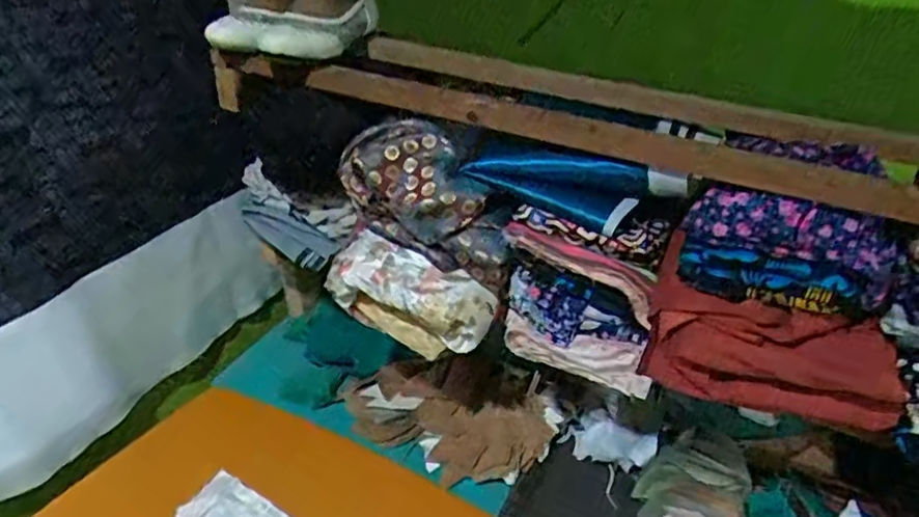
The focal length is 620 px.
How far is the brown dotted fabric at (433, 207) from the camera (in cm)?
72.1
